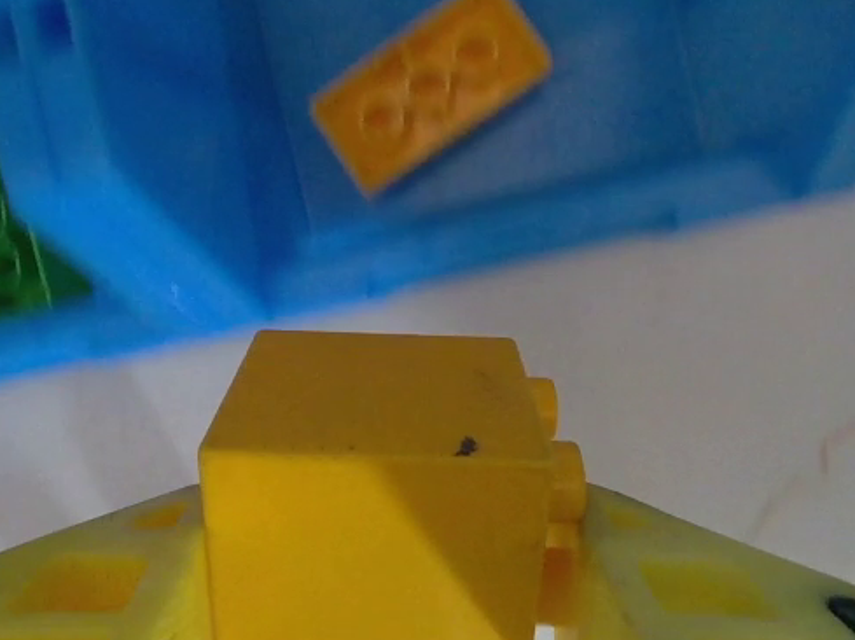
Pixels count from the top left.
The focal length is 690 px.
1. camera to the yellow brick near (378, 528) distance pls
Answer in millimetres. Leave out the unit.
75
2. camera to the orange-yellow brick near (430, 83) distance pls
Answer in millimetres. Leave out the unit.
198
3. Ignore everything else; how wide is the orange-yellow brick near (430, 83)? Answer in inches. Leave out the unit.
1.4
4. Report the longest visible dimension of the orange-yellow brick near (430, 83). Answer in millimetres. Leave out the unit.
66
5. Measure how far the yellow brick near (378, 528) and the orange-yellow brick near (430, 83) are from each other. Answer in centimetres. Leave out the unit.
14.9
